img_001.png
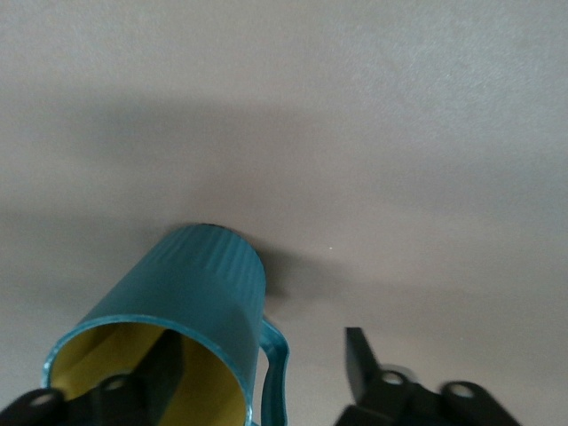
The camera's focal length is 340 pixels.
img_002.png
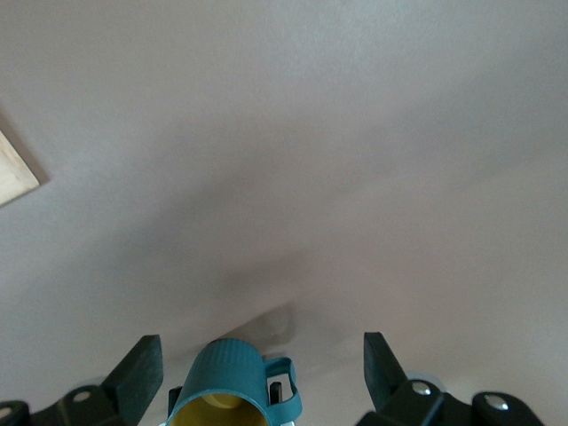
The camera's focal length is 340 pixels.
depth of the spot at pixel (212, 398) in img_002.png 32.3 cm.
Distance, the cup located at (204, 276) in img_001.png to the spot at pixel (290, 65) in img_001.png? 11.0 cm.
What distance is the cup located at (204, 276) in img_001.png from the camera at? 14.5 cm.
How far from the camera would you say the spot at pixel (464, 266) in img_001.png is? 20.3 cm.
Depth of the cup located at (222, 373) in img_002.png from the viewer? 26.9 cm.
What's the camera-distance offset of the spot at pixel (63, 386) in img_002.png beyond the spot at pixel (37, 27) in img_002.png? 11.1 cm.
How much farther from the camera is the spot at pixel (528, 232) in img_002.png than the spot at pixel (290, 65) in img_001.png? 13.5 cm.
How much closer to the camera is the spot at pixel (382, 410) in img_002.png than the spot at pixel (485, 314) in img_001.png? 12.1 cm.
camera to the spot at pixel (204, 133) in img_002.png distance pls 26.8 cm.
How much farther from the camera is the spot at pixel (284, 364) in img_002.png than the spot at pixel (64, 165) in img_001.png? 13.5 cm.
